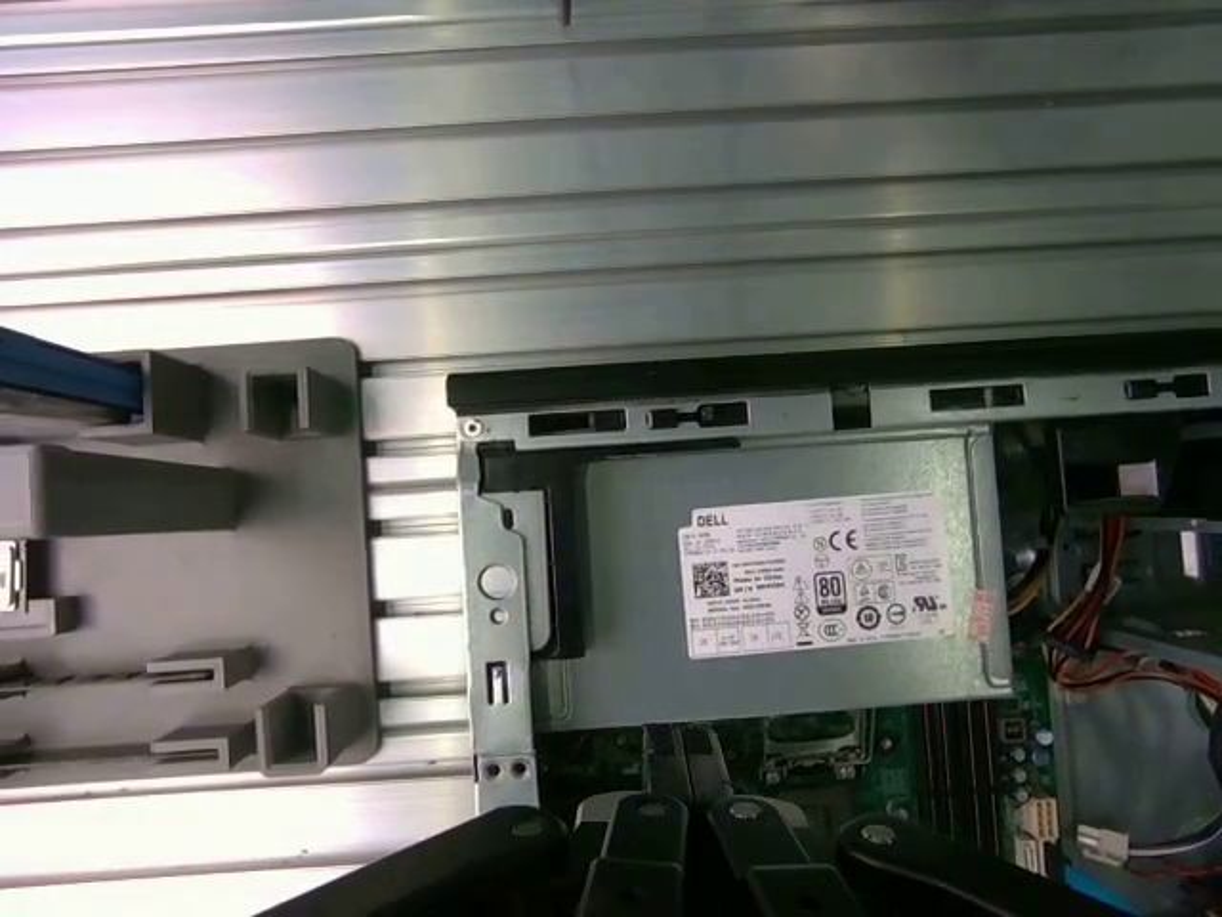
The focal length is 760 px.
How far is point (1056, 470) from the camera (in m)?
0.222
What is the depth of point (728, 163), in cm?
38.1
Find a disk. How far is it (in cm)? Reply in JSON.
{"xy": [65, 384], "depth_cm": 28.8}
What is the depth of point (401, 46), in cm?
38.2
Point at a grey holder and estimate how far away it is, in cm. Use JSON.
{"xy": [210, 497], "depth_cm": 34.2}
